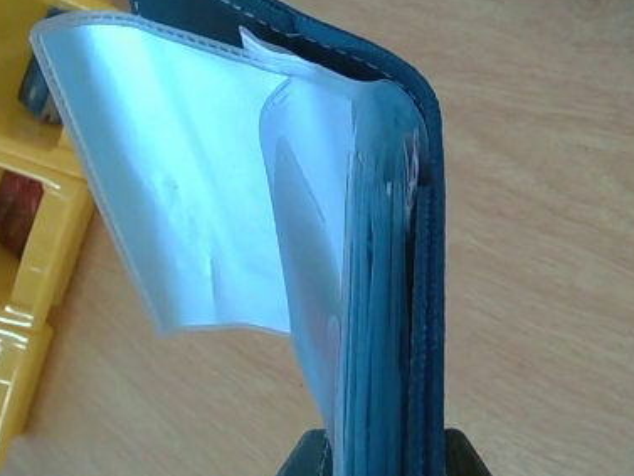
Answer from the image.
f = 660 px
1. Give the depth of the surface at (594, 337) relative to the camera. (Unit: centimeters) A rough figure will do. Answer in JSON.
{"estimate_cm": 26}
2. I want to know how far the surface at (618, 335) is from the camera. (Unit: centimeters) A rough figure will do. Answer in JSON.
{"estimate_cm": 26}
3. How far is the surface at (143, 416) from where the picture was taken? (Unit: centimeters) A rough figure will do. Answer in JSON.
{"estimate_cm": 46}
4. What distance is the surface at (251, 222) from the camera at? (Unit: centimeters) A rough figure will do. Answer in JSON.
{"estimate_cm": 15}
5. For this photo, is the surface at (280, 58) or the surface at (490, 194) closer to the camera? Answer in JSON.
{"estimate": "surface at (280, 58)"}
